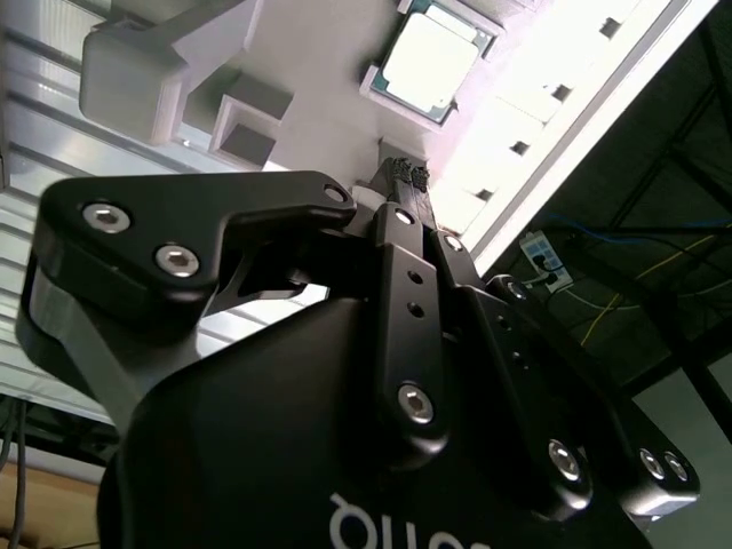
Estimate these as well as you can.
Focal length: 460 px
1. What's the depth of pixel x=476, y=498 in this frame?
approximately 7.1 centimetres
2. What's the depth of pixel x=536, y=42 in this frame?
approximately 25.7 centimetres
3. What's the depth of pixel x=198, y=184 in this frame?
approximately 9.4 centimetres
4. What's the depth of pixel x=71, y=434 in this frame?
approximately 182.3 centimetres
5. What's the depth of pixel x=578, y=110 in this frame?
approximately 28.0 centimetres
6. What's the depth of pixel x=390, y=391 in this frame?
approximately 7.0 centimetres
7. Let me check the distance from pixel x=198, y=184 to pixel x=71, y=434.
approximately 218.6 centimetres
8. Report the depth value at pixel x=209, y=259.
approximately 7.9 centimetres
